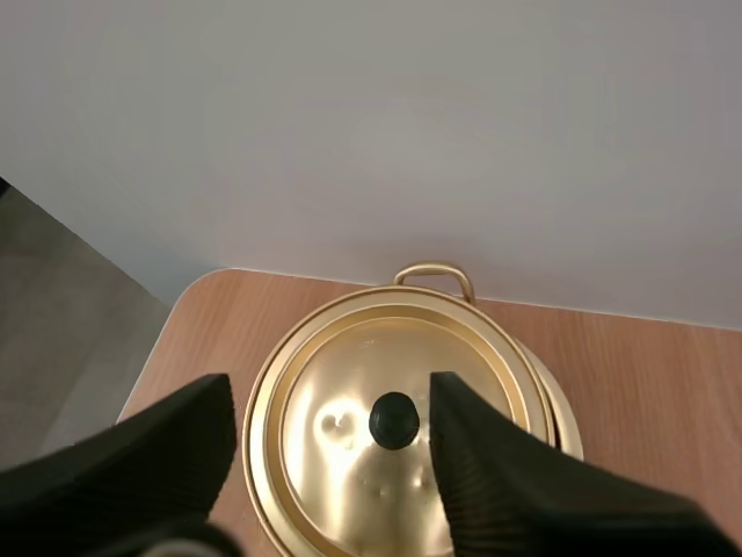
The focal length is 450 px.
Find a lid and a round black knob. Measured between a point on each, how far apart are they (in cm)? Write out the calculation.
Lid: at (339, 470), depth ≈ 24.3 cm
Round black knob: at (392, 420), depth ≈ 23.6 cm
Gap in the image plane ≈ 4.1 cm
Depth gap = 24.3 − 23.6 = 0.7 cm
Straight-line distance = √(gap in the image plane² + depth gap²) = √(4.1² + 0.7²) = 4.2 cm
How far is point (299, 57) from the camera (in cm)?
20.5
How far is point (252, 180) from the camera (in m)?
0.298
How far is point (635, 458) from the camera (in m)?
0.286
